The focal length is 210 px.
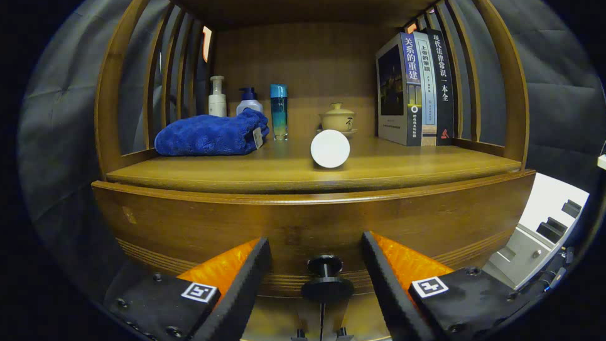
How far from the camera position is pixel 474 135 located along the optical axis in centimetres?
25.3

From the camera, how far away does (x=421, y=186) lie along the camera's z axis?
0.521 feet

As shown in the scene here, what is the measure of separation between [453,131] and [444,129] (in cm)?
2.2

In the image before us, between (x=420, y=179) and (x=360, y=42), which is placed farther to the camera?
(x=360, y=42)

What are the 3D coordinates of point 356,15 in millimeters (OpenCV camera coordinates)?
(134, -464, 374)

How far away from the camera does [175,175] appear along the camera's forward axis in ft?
0.61

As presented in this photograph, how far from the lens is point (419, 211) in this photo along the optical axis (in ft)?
0.46

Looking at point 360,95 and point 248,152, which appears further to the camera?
point 360,95

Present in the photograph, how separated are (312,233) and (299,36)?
1.822 feet

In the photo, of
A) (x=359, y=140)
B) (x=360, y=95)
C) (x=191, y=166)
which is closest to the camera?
(x=191, y=166)

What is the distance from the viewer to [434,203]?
0.452 feet

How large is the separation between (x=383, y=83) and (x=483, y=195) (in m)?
0.37

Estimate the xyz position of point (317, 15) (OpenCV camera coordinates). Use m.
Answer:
(0.031, -0.465, 0.389)

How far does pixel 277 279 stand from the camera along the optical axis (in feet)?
0.52

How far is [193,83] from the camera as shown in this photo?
0.39 metres

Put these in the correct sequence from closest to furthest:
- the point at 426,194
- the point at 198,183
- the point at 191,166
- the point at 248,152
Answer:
the point at 426,194
the point at 198,183
the point at 191,166
the point at 248,152

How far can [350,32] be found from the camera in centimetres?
43.2

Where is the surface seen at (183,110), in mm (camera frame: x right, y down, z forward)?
(-261, -144, 373)

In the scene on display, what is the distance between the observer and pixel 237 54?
0.46 metres

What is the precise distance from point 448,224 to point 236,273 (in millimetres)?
172

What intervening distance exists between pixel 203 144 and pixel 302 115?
11.93 inches

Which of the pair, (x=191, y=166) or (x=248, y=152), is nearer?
(x=191, y=166)

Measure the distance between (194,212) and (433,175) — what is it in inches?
8.20
